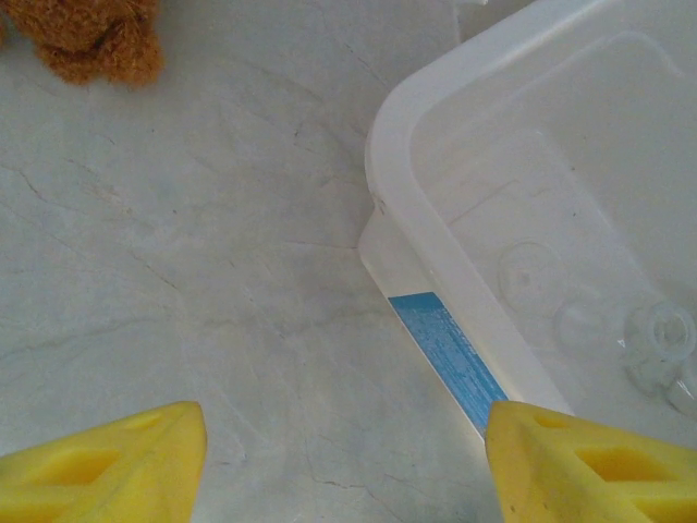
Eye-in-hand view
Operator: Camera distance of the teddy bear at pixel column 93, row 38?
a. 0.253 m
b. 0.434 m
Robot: a. 0.253 m
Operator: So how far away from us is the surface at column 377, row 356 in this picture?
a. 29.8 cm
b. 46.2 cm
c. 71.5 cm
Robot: a. 29.8 cm
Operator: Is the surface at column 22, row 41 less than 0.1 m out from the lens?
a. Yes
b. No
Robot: b. No
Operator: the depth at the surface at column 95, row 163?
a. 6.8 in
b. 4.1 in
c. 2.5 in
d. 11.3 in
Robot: d. 11.3 in
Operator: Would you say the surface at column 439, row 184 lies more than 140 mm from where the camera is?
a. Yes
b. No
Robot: a. Yes
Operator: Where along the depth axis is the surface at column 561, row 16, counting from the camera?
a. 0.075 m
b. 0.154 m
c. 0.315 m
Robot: b. 0.154 m
